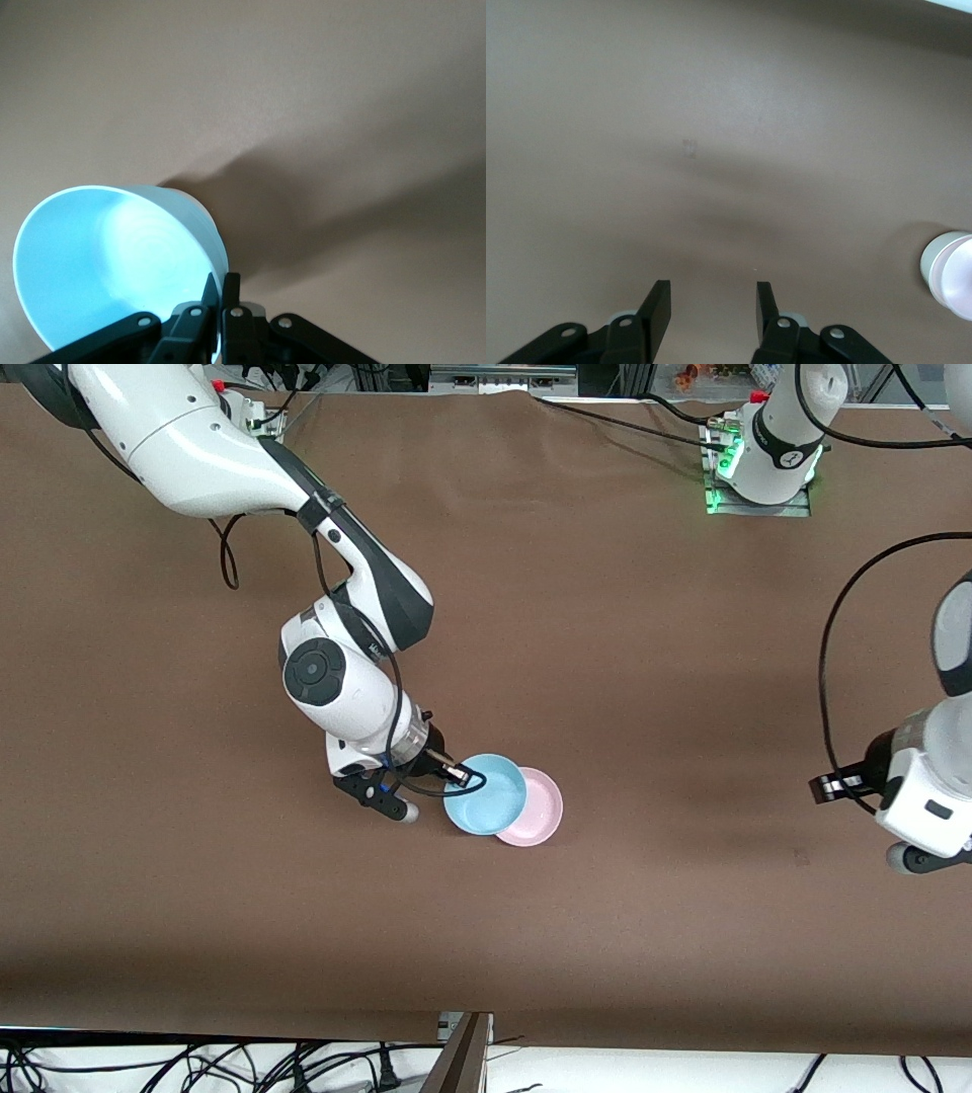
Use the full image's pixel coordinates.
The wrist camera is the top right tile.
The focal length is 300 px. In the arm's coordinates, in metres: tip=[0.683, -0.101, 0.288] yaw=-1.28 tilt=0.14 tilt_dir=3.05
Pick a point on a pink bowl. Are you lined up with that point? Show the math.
Pink bowl: at (958, 278)
Where the gripper would land: (734, 184)
Error right in the picture ≈ 0.326 m
Error up in the picture ≈ -0.137 m
Picture right, in the arm's axes = (cos(yaw), sin(yaw)) = (cos(-1.28), sin(-1.28)) = (0.287, -0.958)
Picture up, in the arm's axes = (-sin(yaw), cos(yaw)) = (0.958, 0.287)
Move = error right × picture right + error up × picture up = 0.326 × (0.287, -0.958) + (-0.137) × (0.958, 0.287) = (-0.038, -0.352) m
New position = tip + move = (0.683, -0.101) + (-0.038, -0.352) = (0.645, -0.453) m
Length of the move = √((-0.038)² + (-0.352)²) = 0.354 m
Lined up (within 0.02 m)? 0.354 ≥ 0.02, so no
